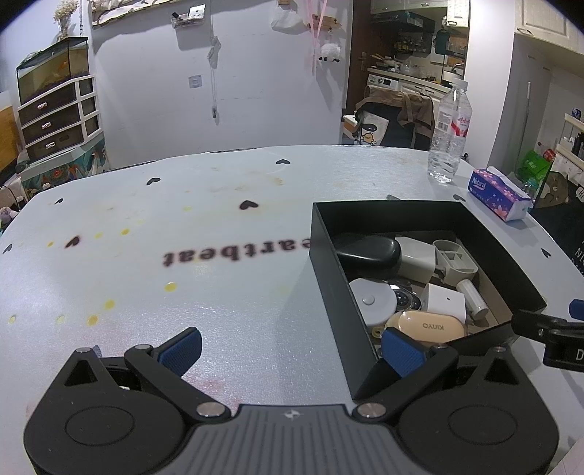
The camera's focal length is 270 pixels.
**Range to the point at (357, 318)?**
Approximately 16.7 cm.

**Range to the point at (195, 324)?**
Approximately 23.5 cm.

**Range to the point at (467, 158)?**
Approximately 150.0 cm.

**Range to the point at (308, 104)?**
Approximately 106.2 cm.

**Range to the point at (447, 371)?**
Approximately 7.6 cm.

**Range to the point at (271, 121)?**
Approximately 108.7 cm.

